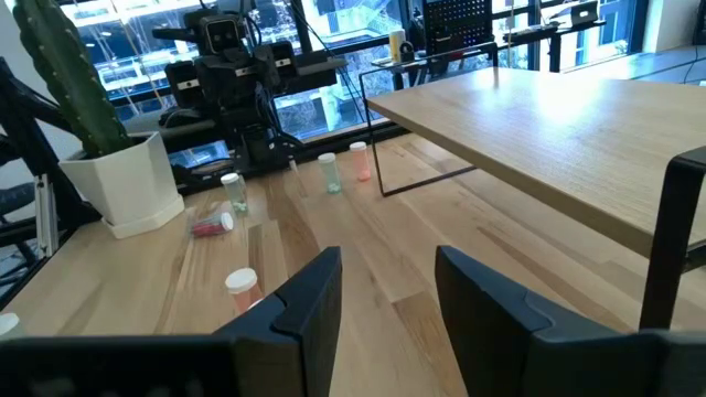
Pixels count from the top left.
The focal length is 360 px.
camera range to the spot at pixel (383, 159):
0.674 metres.
the spot at pixel (574, 306) to the spot at pixel (541, 35) straight line:
2.908 metres.
estimated depth of the spot at pixel (541, 35):
2.621 metres.
the spot at pixel (115, 30) camera distance:
3.177 metres.
the spot at pixel (612, 314) distance from viewpoint:
0.279 metres.
depth to the spot at pixel (545, 75):
0.406 metres.
